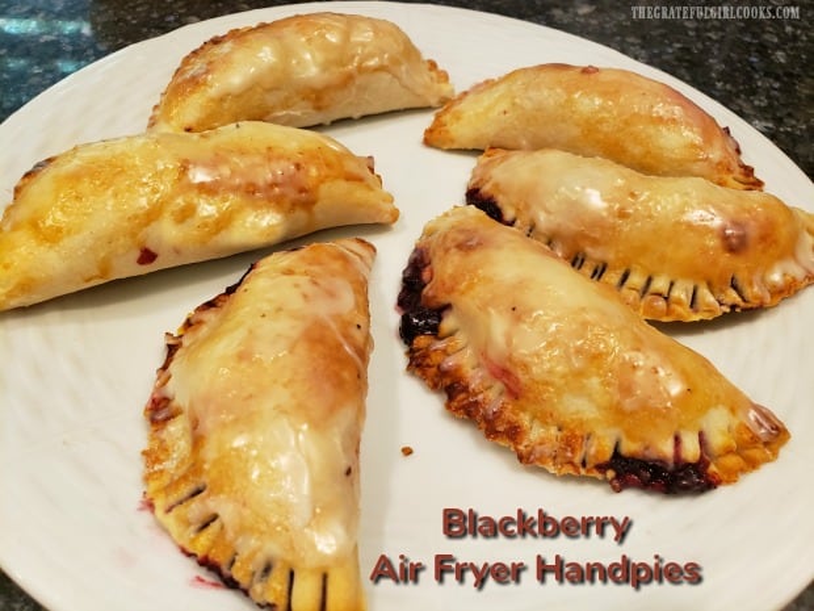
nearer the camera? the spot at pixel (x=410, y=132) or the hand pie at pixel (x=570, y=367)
It looks like the hand pie at pixel (x=570, y=367) is nearer.
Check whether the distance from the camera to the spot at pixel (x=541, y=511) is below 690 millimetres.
yep
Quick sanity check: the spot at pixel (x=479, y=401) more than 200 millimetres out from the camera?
yep
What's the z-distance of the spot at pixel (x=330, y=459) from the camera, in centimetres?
About 31.8 centimetres from the camera.
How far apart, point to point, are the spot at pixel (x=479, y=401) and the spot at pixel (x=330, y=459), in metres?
It's about 0.056 metres.
